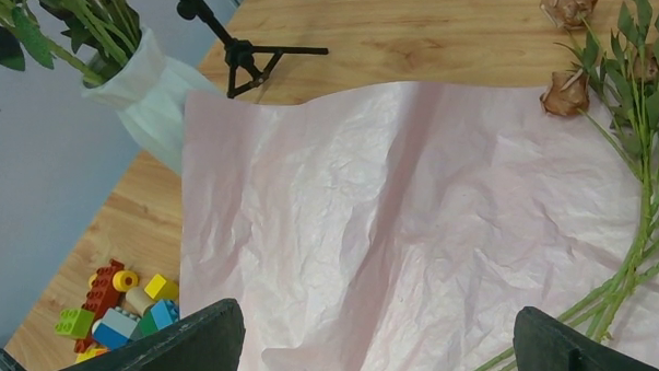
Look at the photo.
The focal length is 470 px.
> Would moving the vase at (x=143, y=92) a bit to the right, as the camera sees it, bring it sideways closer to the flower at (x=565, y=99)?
Yes.
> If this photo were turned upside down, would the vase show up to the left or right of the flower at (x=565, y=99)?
Right.
